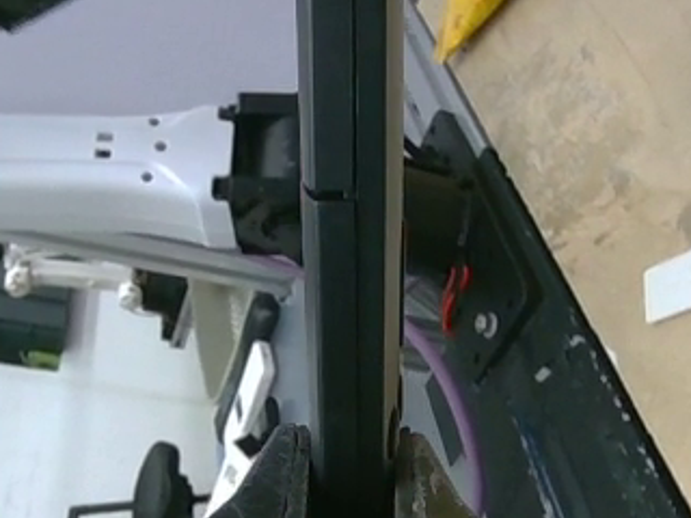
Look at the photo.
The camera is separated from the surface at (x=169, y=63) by 74cm.
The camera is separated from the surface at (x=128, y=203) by 45cm.
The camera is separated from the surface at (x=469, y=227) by 50cm.
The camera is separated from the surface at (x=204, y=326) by 121cm.
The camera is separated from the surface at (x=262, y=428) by 80cm.
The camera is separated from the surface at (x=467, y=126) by 55cm.
